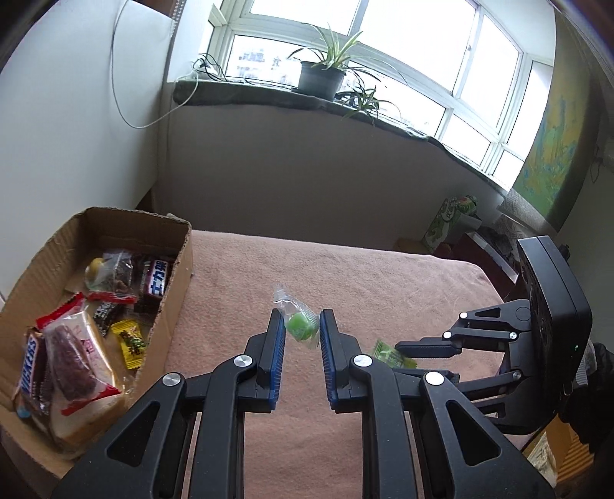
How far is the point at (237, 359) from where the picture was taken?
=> 7.8 centimeters
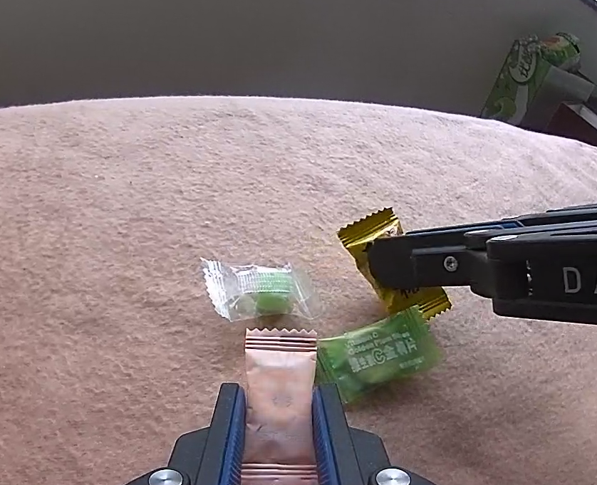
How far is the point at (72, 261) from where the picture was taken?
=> 15.2 centimeters
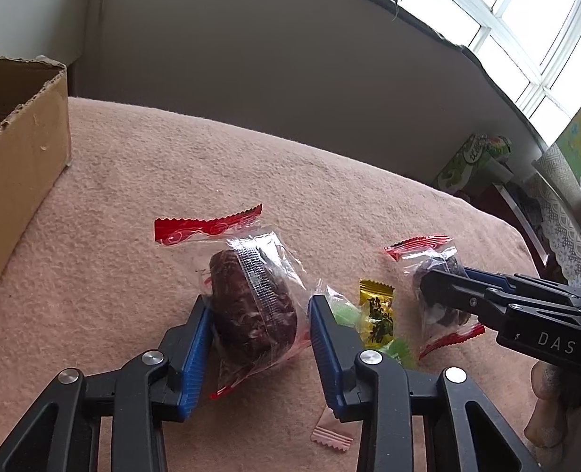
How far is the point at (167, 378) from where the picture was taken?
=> 6.9 centimeters
